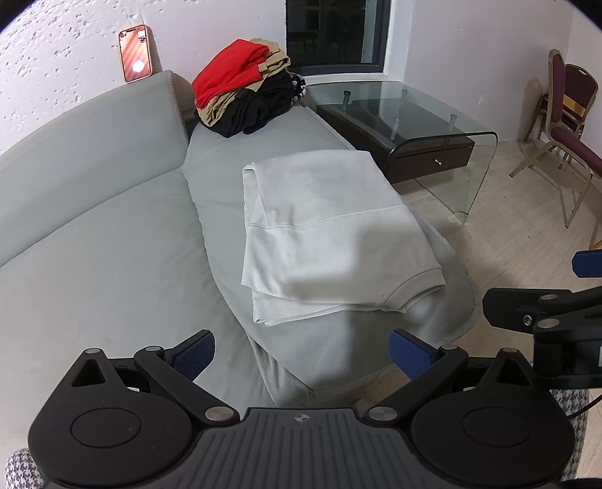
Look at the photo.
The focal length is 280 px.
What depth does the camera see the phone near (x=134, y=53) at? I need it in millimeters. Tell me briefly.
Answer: The camera is 438 millimeters from the phone near (x=134, y=53).
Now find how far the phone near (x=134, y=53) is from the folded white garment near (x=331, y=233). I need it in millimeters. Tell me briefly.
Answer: My estimate is 647 millimeters.
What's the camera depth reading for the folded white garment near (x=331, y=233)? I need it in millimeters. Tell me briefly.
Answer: The camera is 319 millimeters from the folded white garment near (x=331, y=233).
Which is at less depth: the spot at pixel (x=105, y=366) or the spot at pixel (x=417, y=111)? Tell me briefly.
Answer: The spot at pixel (x=105, y=366) is in front.
